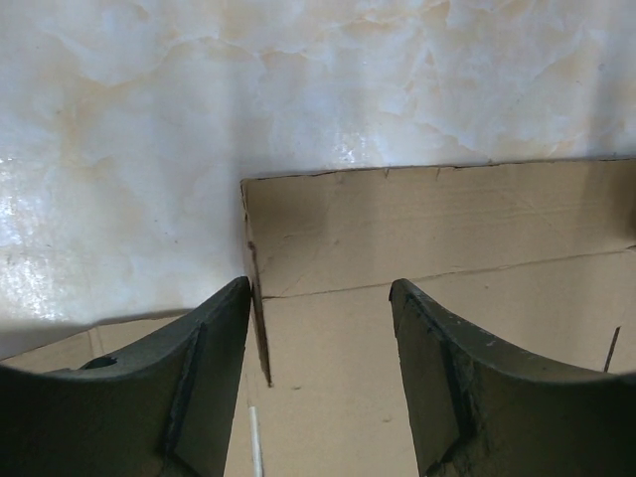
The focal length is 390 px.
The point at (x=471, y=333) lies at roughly 9 centimetres from the camera.
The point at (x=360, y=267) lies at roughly 19 centimetres from the camera.
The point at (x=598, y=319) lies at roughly 26 centimetres from the camera.
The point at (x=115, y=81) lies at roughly 14 centimetres from the camera.
